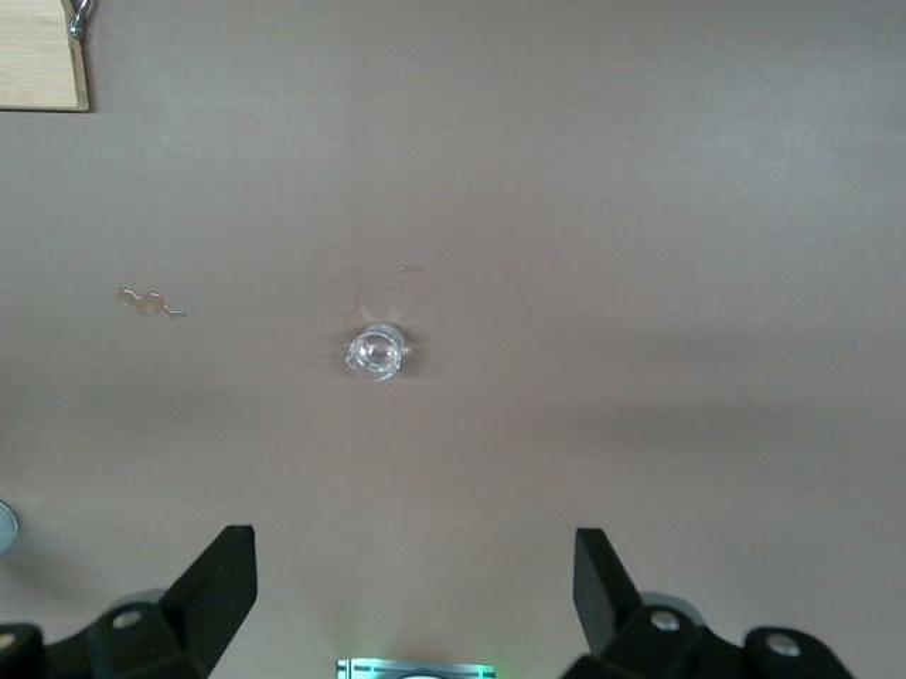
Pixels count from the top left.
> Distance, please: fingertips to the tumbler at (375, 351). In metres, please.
about 0.418 metres
